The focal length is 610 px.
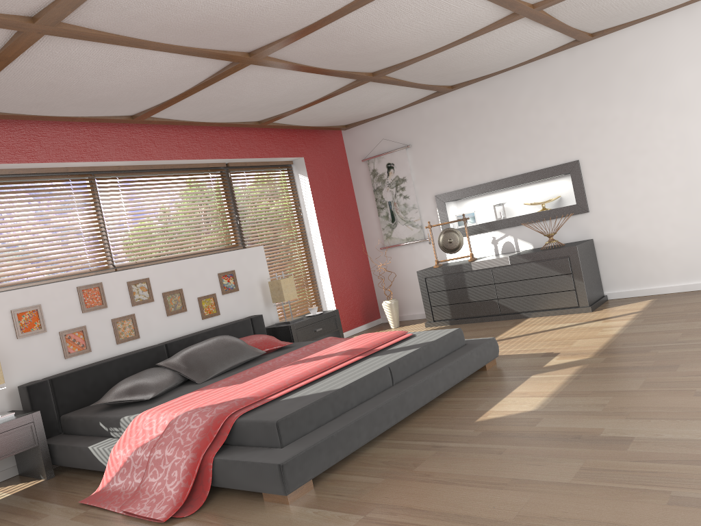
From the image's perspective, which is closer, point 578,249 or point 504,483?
point 504,483

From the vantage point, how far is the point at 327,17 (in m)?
3.57

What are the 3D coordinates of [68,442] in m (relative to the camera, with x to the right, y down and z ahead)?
(-1.76, 1.12, 3.77)

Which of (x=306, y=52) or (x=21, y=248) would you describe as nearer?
(x=306, y=52)

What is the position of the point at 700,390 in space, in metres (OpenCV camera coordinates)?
(1.67, 0.61, 2.90)

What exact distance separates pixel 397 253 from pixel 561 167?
2162 millimetres

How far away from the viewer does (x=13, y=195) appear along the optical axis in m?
4.57

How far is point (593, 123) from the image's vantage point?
5.68 m

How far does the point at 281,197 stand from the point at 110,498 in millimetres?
4226

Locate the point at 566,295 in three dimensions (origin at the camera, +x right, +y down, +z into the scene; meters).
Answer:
(1.96, 0.30, 5.52)

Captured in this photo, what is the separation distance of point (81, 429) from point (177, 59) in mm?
2415

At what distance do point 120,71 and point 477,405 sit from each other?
2.88m

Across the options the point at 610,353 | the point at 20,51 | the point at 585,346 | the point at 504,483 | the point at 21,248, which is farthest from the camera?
the point at 21,248

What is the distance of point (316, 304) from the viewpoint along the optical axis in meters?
6.90

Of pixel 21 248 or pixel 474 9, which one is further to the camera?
pixel 21 248

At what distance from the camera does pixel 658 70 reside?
529 centimetres

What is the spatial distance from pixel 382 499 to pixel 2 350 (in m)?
2.95

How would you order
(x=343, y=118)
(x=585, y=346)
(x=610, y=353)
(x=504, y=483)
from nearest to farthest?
(x=504, y=483) < (x=610, y=353) < (x=585, y=346) < (x=343, y=118)

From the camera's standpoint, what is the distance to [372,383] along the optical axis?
11.0 feet

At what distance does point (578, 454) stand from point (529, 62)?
4284 mm

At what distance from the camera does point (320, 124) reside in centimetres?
654

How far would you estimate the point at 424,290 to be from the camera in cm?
643

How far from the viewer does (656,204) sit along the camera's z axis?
546 centimetres
